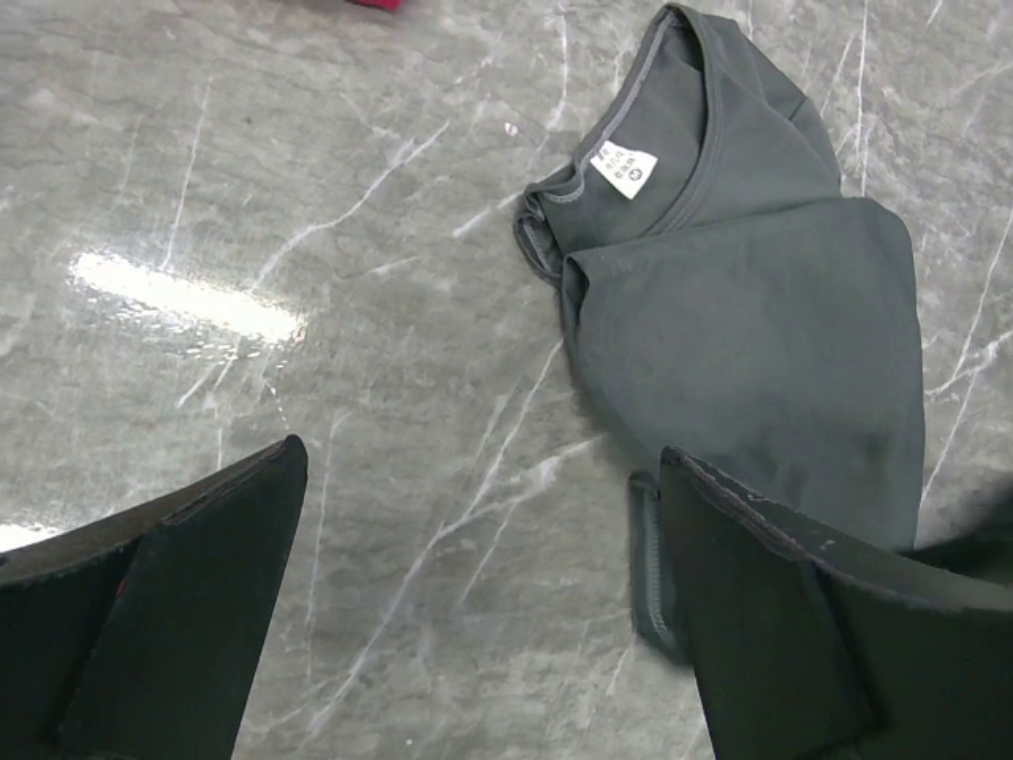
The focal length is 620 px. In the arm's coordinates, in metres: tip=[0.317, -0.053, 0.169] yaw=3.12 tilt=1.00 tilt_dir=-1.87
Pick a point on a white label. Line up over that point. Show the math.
White label: pixel (627, 167)
Where the gripper would land: (364, 438)
Gap right in the picture ≈ 0.133 m
Gap up in the picture ≈ 0.147 m
Picture right, in the arm's axes = (cos(yaw), sin(yaw)) = (cos(3.12), sin(3.12)) = (-1.000, 0.022)
Picture up, in the arm's axes = (-sin(yaw), cos(yaw)) = (-0.022, -1.000)
Move = gap right × picture right + gap up × picture up = 0.133 × (-1.000, 0.022) + 0.147 × (-0.022, -1.000) = (-0.136, -0.144) m
New position = tip + move = (0.317, -0.053) + (-0.136, -0.144) = (0.181, -0.197) m
Distance to move = √((-0.136)² + (-0.144)²) = 0.198 m
Lined up before the move (within 0.02 m)? 0.198 ≥ 0.02, so no
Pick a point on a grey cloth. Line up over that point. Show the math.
Grey cloth: pixel (736, 300)
Where the gripper would land: (364, 438)
Gap right in the picture ≈ 0.203 m
Gap up in the picture ≈ 0.080 m
Picture right, in the arm's axes = (cos(yaw), sin(yaw)) = (cos(3.12), sin(3.12)) = (-1.000, 0.022)
Picture up, in the arm's axes = (-sin(yaw), cos(yaw)) = (-0.022, -1.000)
Move = gap right × picture right + gap up × picture up = 0.203 × (-1.000, 0.022) + 0.080 × (-0.022, -1.000) = (-0.205, -0.076) m
New position = tip + move = (0.317, -0.053) + (-0.205, -0.076) = (0.112, -0.129) m
Distance to move = √((-0.205)² + (-0.076)²) = 0.219 m
Lined up before the move (within 0.02 m)? 0.219 ≥ 0.02, so no
